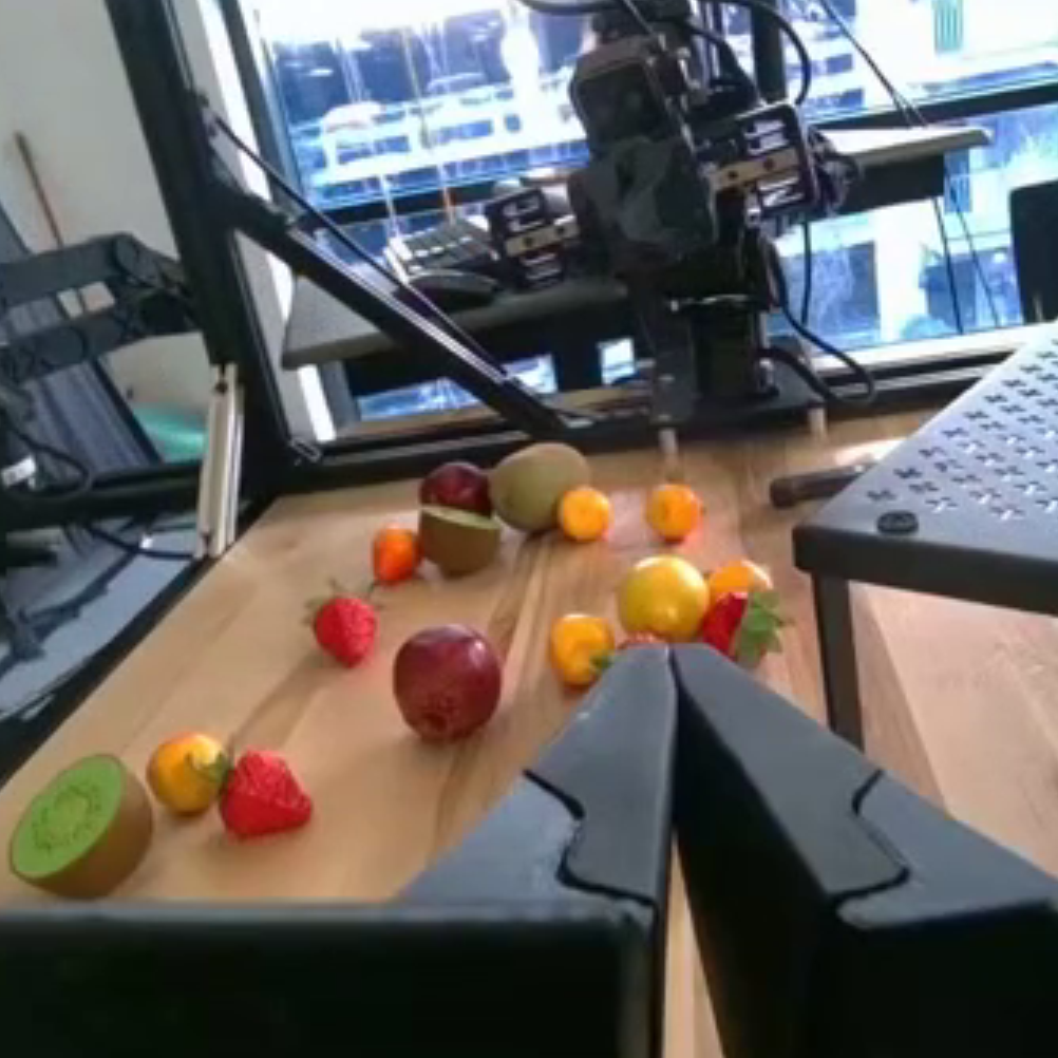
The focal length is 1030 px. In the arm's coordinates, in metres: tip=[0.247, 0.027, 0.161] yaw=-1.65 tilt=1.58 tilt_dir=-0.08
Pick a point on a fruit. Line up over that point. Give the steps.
Fruit: pixel (448, 666)
Where the gripper would land: below the image
Offset right in the image ≈ -0.096 m
Offset up in the image ≈ 0.283 m
Image right, in the arm's axes = (cos(yaw), sin(yaw)) = (cos(-1.65), sin(-1.65)) = (-0.079, -0.997)
Image up, in the arm's axes = (-sin(yaw), cos(yaw)) = (0.997, -0.079)
Move = offset right × image right + offset up × image up = -0.096 × (-0.079, -0.997) + 0.283 × (0.997, -0.079) = (0.290, 0.073) m
Target = tip + move = (0.247, 0.027) + (0.290, 0.073) = (0.537, 0.100) m
Distance to move = √(0.290² + 0.073²) = 0.299 m
Lined up before the move (within 0.02 m)? 0.299 ≥ 0.02, so no
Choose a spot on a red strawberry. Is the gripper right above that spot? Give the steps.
Red strawberry: pixel (264, 803)
Where the gripper would land: below the image
Offset right in the image ≈ -0.167 m
Offset up in the image ≈ 0.235 m
Image right, in the arm's axes = (cos(yaw), sin(yaw)) = (cos(-1.65), sin(-1.65)) = (-0.079, -0.997)
Image up, in the arm's axes = (-sin(yaw), cos(yaw)) = (0.997, -0.079)
Move = offset right × image right + offset up × image up = -0.167 × (-0.079, -0.997) + 0.235 × (0.997, -0.079) = (0.247, 0.148) m
Target = tip + move = (0.247, 0.027) + (0.247, 0.148) = (0.494, 0.175) m
Distance to move = √(0.247² + 0.148²) = 0.288 m
Lined up (within 0.02 m)? 0.288 ≥ 0.02, so no
